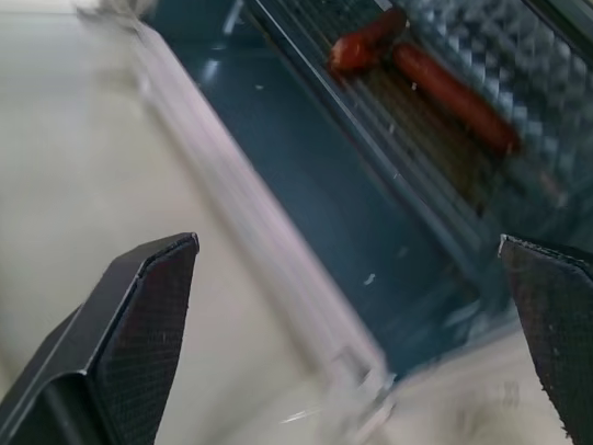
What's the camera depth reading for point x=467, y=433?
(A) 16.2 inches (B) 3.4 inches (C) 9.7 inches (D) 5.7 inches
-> D
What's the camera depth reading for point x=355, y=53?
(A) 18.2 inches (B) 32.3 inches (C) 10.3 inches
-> C
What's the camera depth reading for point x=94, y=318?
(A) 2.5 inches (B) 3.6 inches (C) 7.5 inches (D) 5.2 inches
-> A
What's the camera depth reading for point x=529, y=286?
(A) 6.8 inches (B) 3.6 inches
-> B
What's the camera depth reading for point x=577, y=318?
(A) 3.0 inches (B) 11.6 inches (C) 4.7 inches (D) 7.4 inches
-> A
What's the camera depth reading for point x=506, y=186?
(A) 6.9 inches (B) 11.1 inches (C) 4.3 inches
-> B
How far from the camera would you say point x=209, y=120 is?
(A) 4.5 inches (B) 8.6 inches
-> B
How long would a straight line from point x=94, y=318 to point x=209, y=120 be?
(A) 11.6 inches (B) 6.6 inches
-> B
